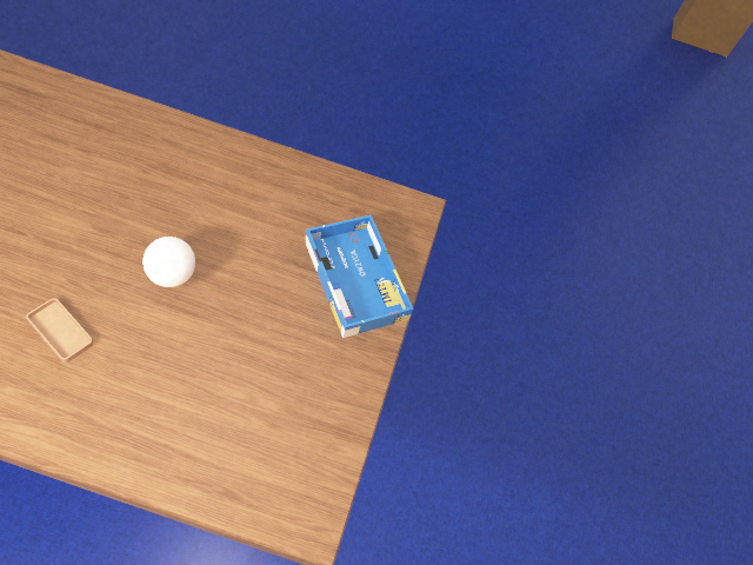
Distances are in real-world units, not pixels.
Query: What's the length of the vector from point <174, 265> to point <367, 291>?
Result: 10 inches.
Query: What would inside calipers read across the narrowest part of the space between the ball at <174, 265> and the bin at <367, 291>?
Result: 6 inches.
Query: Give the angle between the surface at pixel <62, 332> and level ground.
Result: 0°.
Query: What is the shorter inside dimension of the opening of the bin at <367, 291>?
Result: 4 inches.
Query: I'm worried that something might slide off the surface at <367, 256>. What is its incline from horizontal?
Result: 0°.
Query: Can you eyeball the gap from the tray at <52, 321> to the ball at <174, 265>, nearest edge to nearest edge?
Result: 4 inches.
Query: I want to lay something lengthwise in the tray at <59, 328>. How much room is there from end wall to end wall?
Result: 3 inches.
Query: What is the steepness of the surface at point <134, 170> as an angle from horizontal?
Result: 0°.
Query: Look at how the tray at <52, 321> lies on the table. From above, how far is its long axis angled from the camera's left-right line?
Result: 45°.
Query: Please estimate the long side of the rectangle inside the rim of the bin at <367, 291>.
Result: 6 inches.
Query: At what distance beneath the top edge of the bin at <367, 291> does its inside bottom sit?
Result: 1 inch.
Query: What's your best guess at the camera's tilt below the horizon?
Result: 58°.
